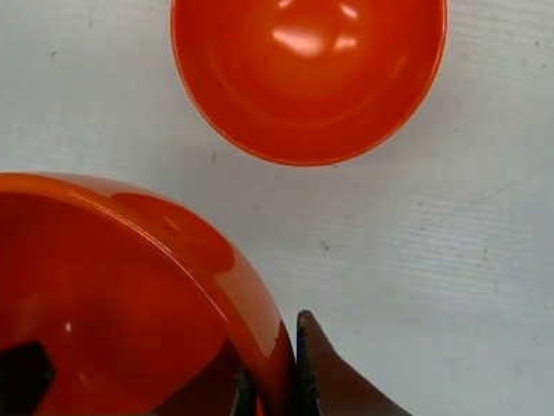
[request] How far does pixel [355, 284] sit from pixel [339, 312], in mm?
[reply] It's about 20 mm.
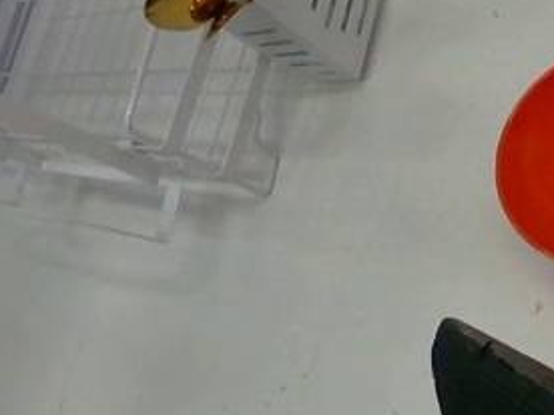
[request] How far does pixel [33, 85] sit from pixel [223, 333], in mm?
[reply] It's about 425 mm.
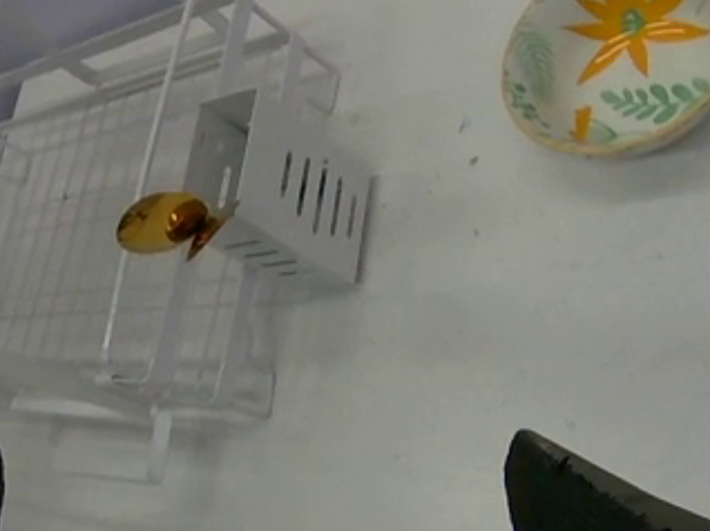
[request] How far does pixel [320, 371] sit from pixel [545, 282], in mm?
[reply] It's about 152 mm.
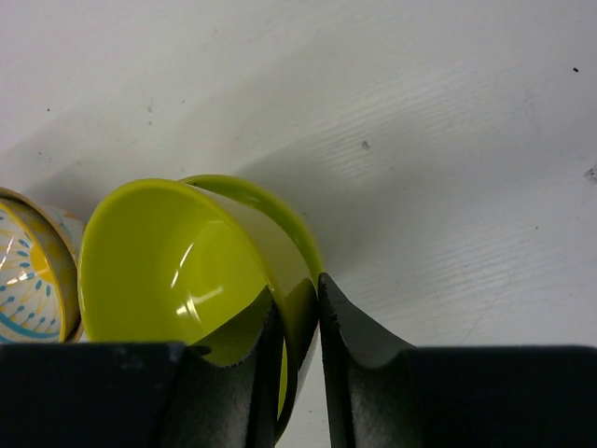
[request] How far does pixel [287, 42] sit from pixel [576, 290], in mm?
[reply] It's about 213 mm.
